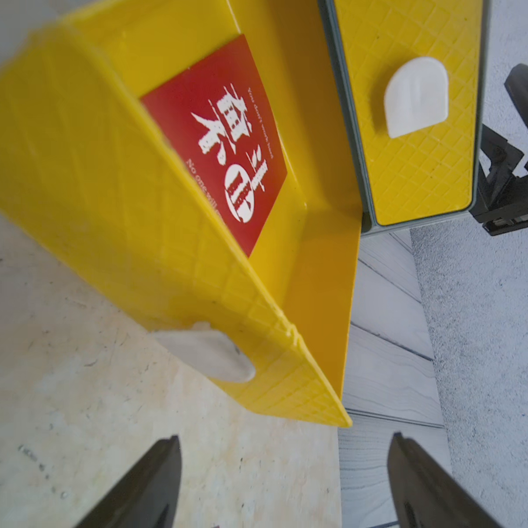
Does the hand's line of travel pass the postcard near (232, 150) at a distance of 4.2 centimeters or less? No
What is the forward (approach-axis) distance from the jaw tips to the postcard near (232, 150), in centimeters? ~13.8 centimeters
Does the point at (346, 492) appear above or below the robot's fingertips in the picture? Below
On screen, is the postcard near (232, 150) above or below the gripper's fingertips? Above
